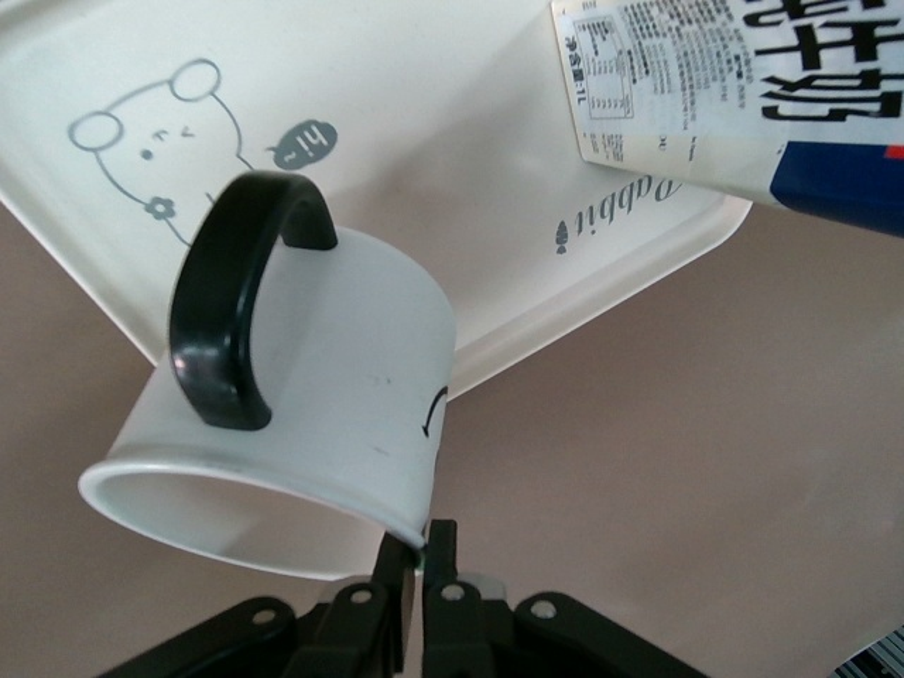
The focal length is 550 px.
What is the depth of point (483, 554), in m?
0.360
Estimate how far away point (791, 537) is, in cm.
46.9
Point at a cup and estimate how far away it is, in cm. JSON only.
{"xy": [277, 444], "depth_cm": 11.8}
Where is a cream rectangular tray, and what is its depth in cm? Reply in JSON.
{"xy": [421, 109], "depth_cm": 23.1}
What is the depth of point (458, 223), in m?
0.258
